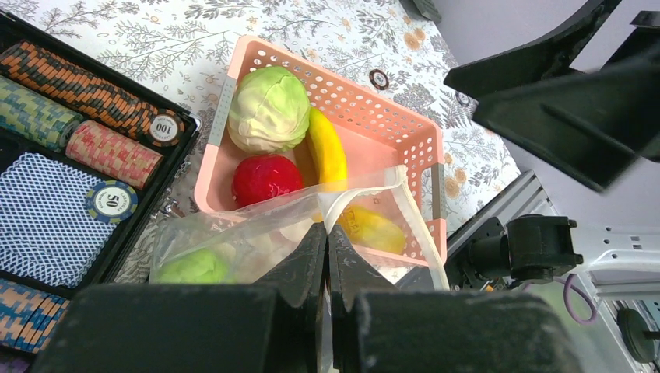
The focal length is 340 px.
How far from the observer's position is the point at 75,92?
0.983ft

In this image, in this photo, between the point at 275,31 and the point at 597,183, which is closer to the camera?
the point at 597,183

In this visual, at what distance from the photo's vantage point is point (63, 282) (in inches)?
10.44

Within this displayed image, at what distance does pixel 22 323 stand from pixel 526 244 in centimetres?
51.7

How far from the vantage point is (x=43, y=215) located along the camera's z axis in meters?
0.271

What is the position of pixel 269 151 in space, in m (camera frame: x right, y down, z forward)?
(-0.067, -0.042, 0.364)

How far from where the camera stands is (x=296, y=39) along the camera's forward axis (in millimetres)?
508

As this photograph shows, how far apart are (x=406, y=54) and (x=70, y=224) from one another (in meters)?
0.588

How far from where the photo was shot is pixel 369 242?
412 millimetres

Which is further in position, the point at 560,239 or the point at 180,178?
the point at 560,239

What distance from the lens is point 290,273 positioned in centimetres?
8.8

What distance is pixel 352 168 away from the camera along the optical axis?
0.481m

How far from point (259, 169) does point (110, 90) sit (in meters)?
0.156

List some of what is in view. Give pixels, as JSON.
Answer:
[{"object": "pale zipper strip", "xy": [421, 225]}]

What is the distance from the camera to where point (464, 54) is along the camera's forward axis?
2.441 feet

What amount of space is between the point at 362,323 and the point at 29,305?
12.19 inches

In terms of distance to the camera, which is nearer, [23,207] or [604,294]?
[23,207]

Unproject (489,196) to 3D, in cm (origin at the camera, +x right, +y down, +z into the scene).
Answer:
(29.7, 1.3, 62.7)
